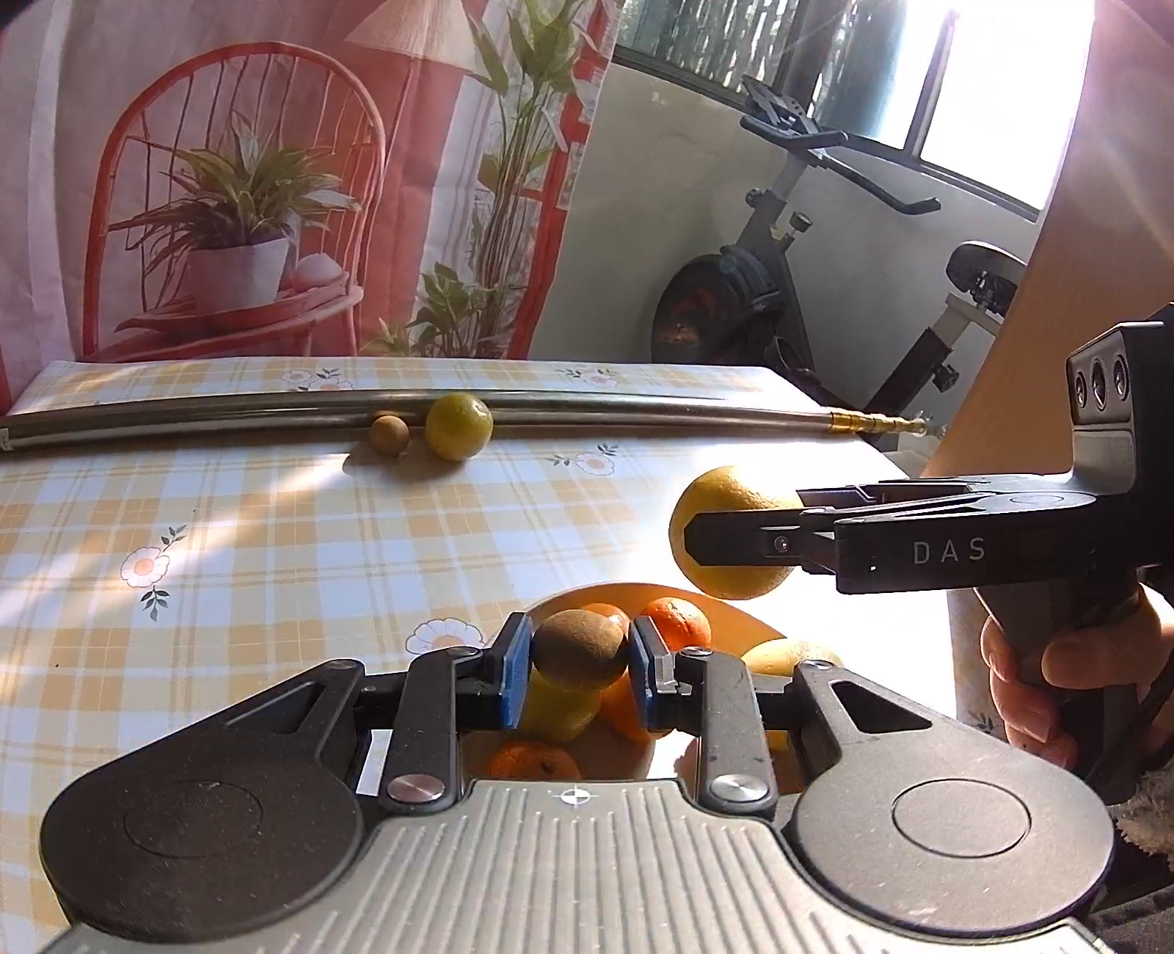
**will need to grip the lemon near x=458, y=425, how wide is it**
4.7 centimeters.

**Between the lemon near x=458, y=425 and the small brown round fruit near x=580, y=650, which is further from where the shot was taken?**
The lemon.

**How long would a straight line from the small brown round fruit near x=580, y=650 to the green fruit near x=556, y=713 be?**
7.8 centimeters.

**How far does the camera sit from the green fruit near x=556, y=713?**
19.7 centimeters.

